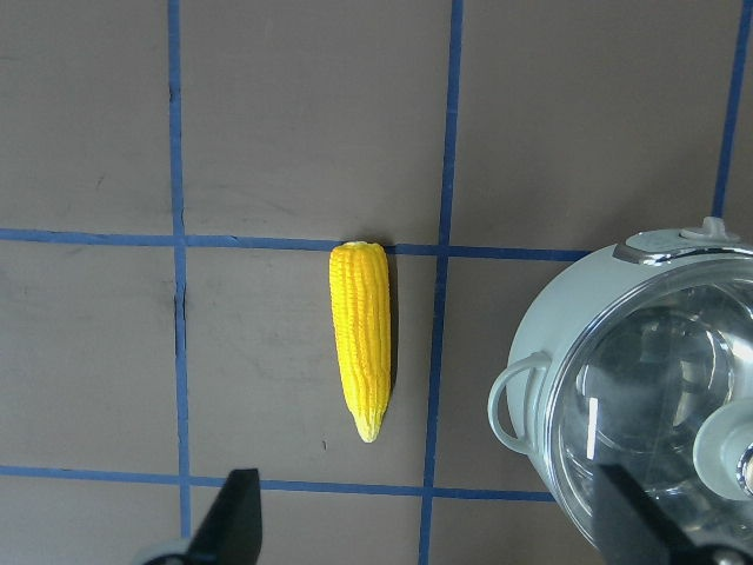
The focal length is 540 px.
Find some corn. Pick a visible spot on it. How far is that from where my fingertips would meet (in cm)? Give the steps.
Where the fingertips would meet: pixel (421, 479), depth ≈ 16.0 cm
Corn: pixel (359, 283), depth ≈ 45.2 cm
Ahead = object depth - fingertip depth = 45.2 - 16.0 = 29.2 cm
Right of the fingertips ≈ -3.0 cm
Down from the fingertips ≈ -5.7 cm
Straight-line distance = √(ahead² + right² + down²) = √(29.2² + (-3.0)² + (-5.7)²) = 29.9 cm
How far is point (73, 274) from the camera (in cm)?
50.4
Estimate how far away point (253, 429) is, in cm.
52.7
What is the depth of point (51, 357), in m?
0.519
